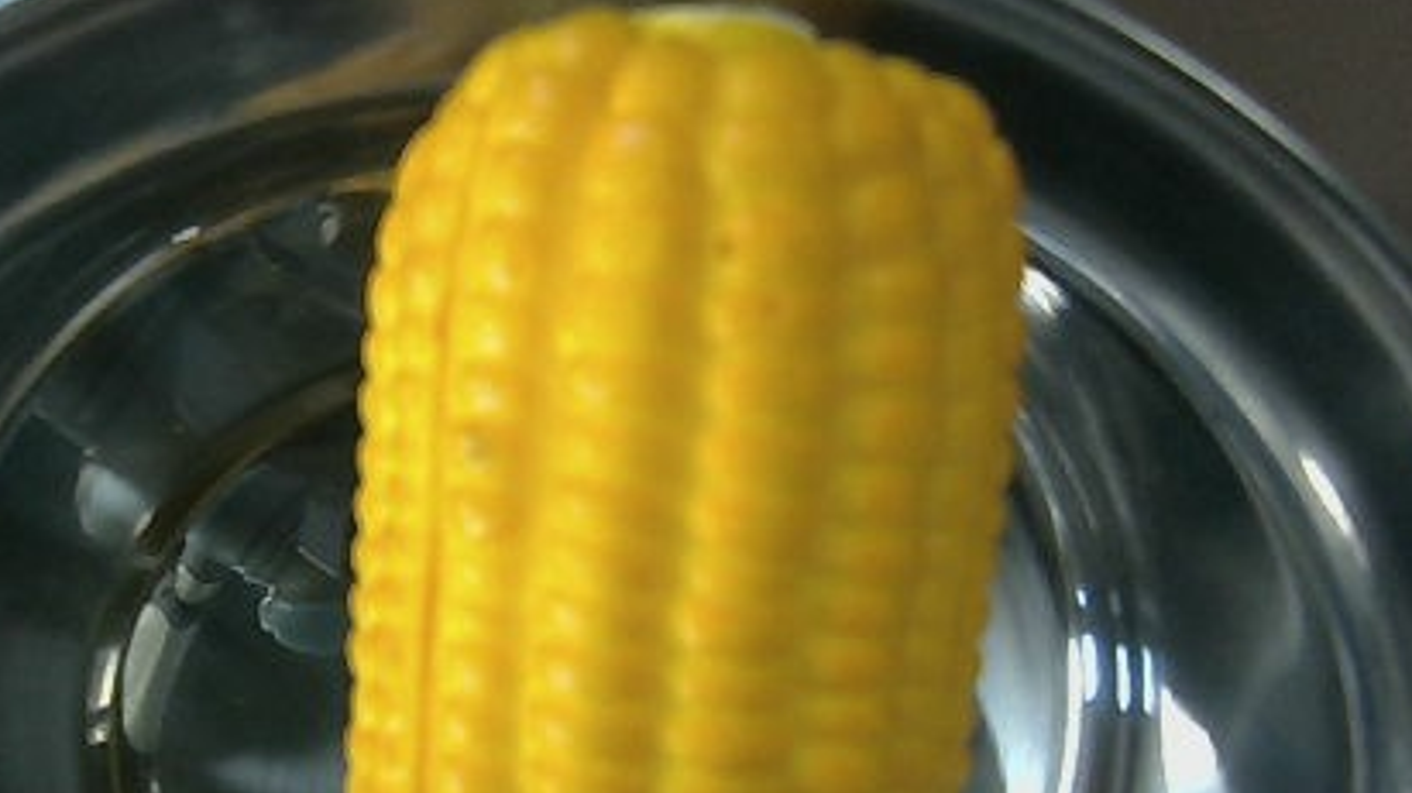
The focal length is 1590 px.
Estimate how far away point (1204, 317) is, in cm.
17.1
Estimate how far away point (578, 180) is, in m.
0.103
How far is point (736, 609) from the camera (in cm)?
10.6
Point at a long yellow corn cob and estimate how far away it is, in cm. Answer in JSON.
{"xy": [695, 341], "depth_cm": 10.2}
